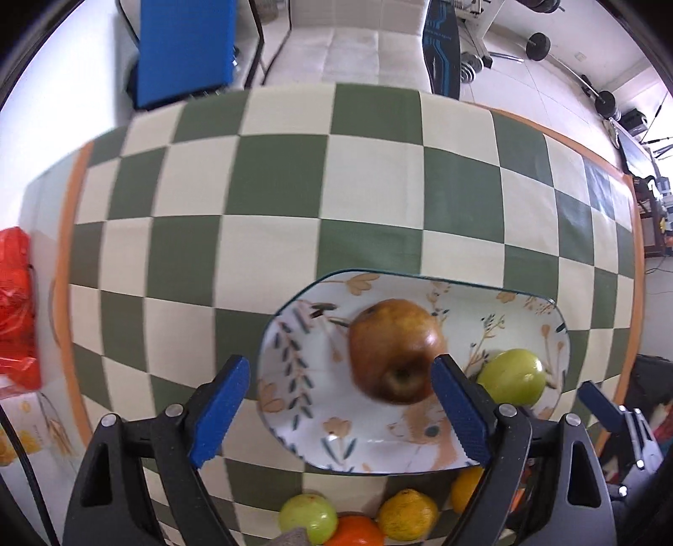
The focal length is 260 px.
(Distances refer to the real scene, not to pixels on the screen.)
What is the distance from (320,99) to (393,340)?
0.204 metres

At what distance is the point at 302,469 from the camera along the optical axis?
0.625ft

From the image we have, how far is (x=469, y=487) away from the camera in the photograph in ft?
0.509

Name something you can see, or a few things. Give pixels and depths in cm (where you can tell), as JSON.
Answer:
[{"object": "blue chair", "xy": [184, 45]}, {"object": "red bag", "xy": [15, 306]}, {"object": "green apple", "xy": [510, 376], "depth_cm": 13.9}, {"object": "floral plate", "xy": [303, 403], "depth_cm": 17.7}, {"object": "brown-red apple", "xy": [395, 350], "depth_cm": 12.5}]

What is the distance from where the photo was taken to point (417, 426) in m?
0.182

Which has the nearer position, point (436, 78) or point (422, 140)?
point (422, 140)

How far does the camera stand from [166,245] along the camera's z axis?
18.6 centimetres

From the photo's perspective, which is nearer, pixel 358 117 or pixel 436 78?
pixel 358 117

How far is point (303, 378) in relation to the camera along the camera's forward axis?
0.584 feet

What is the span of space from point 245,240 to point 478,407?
182 mm

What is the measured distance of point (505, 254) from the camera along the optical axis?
0.188 meters

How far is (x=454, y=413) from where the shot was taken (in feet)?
0.278

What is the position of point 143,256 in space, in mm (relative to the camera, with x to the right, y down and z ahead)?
(-179, -26, 186)

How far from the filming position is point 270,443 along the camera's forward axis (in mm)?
190

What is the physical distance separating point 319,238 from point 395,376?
0.111 meters

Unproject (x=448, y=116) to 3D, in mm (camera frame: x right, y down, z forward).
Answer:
(100, -155, 184)

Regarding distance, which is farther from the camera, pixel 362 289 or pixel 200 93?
pixel 200 93

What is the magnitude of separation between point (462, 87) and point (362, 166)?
1.268 meters
